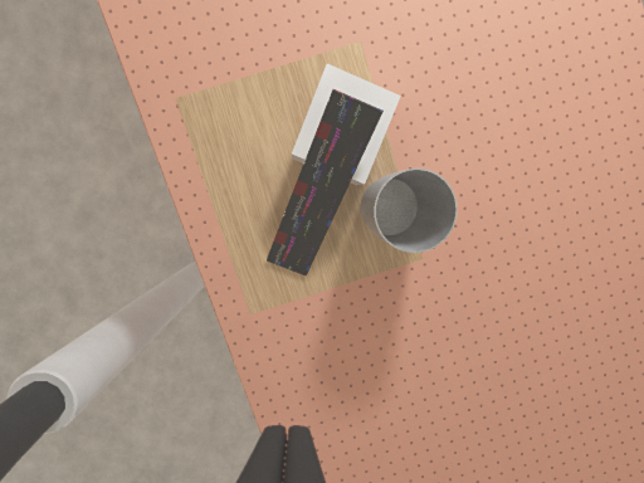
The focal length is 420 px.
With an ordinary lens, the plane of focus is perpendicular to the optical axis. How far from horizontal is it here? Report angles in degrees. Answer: 7
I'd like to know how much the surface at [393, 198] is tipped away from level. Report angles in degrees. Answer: 0
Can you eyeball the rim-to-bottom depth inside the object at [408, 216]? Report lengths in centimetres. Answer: 12.5
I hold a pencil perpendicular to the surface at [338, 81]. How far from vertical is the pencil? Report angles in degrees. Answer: 0
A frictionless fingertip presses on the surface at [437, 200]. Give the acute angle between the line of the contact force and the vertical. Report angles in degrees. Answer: 88
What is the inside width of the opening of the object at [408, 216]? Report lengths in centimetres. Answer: 8.5
